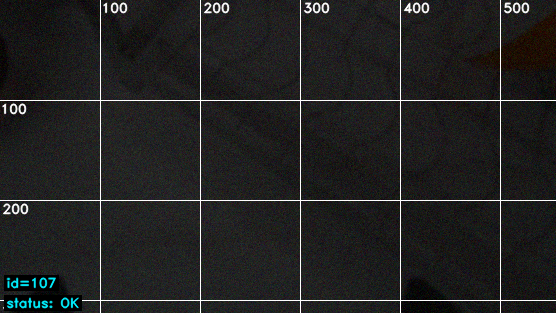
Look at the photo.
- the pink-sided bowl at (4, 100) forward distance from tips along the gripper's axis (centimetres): 16
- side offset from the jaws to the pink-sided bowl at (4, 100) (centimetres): 17 to the left
